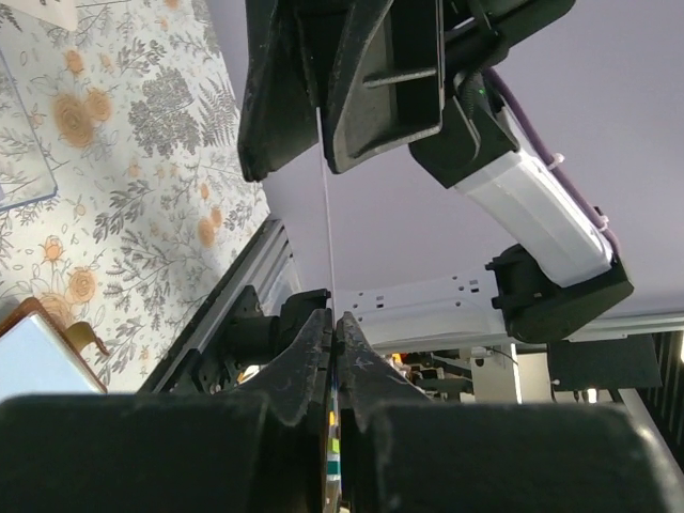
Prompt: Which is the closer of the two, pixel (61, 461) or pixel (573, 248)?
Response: pixel (61, 461)

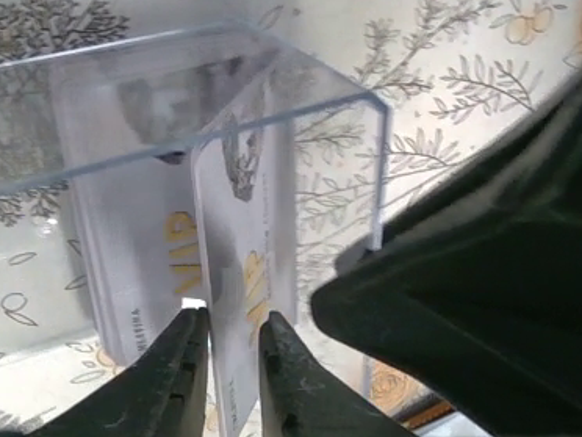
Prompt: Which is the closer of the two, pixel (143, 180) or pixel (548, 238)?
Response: pixel (548, 238)

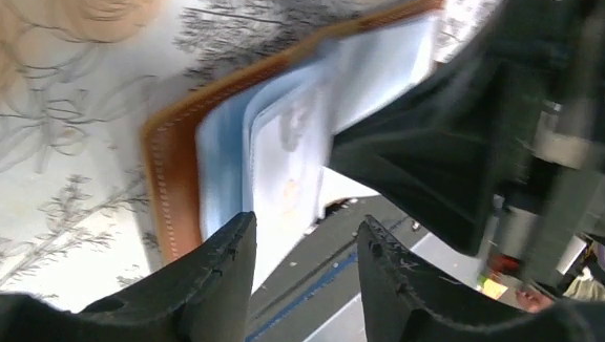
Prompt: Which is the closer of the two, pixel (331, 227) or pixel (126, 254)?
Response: pixel (126, 254)

